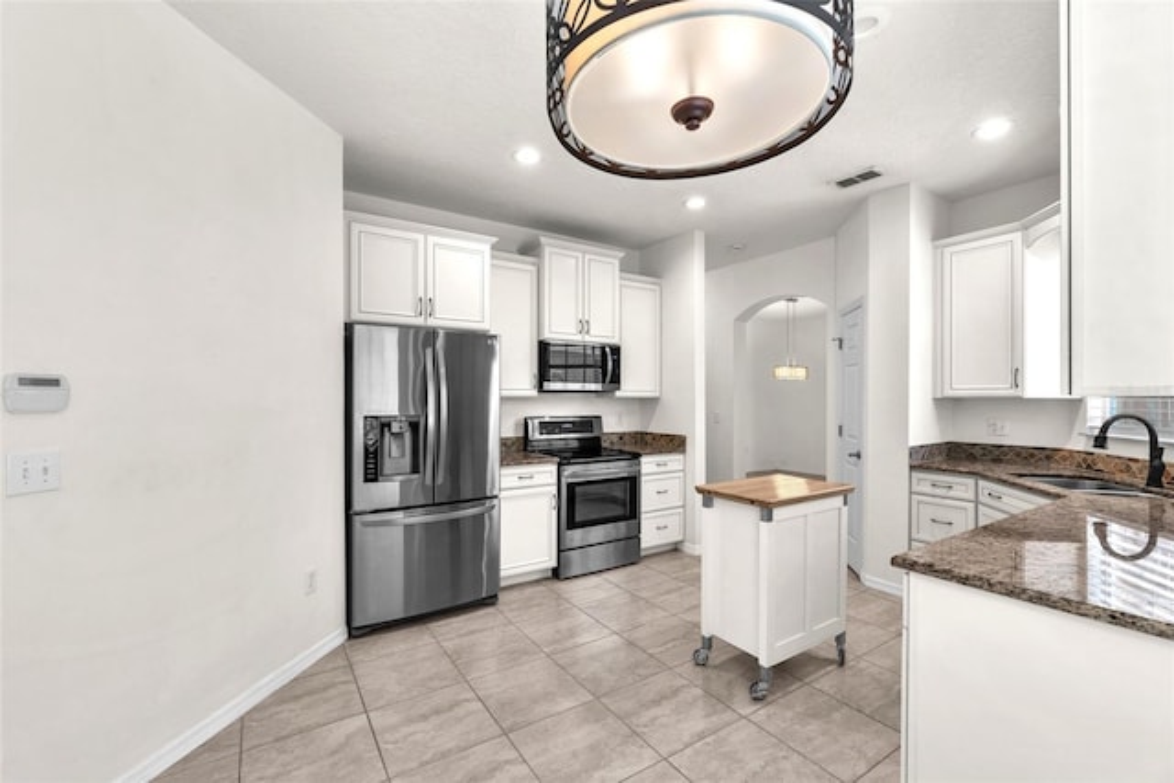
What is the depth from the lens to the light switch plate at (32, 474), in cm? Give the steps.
Edges: (4, 474), (61, 474)
True size across the view ≈ 16.3 cm
Size in pixels = 61 − 4 = 57 px
Focal length ≈ 530 px
Distance = focal length × true size ÷ size in pixels = 530 × 16.3 ÷ 57 = 151.6 cm
